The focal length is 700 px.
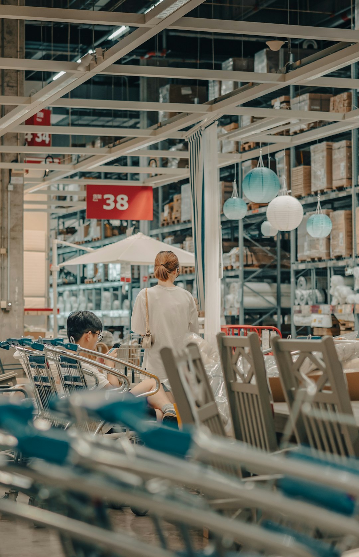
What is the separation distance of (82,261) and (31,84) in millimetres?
7453

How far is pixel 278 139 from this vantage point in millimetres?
10188

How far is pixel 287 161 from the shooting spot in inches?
497

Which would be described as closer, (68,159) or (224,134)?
(224,134)

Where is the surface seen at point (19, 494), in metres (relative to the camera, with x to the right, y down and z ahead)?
(-1.15, 1.55, 5.05)

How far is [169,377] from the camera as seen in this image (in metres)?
2.31

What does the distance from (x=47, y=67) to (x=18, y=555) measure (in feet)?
15.6

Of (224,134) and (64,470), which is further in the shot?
(224,134)

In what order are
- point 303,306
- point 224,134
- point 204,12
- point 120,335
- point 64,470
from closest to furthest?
point 64,470 < point 224,134 < point 303,306 < point 204,12 < point 120,335

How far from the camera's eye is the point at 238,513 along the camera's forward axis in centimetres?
232

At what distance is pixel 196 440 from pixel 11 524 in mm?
3526

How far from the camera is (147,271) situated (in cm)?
1716

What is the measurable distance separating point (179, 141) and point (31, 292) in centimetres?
505

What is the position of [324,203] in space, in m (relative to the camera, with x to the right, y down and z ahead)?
(2.52, -1.29, 12.19)

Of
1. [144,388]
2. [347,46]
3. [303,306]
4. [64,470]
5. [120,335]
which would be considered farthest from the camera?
[120,335]

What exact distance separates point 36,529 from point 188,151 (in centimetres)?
594

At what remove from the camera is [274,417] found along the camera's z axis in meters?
3.23

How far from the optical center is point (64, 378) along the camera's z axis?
439 centimetres

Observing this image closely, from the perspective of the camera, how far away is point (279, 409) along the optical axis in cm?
335

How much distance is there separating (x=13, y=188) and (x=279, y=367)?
9.34 meters

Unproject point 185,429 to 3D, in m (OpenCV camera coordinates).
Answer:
(0.01, 0.28, 1.29)

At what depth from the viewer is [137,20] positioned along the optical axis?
19.2ft

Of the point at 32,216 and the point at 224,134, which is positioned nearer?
the point at 224,134
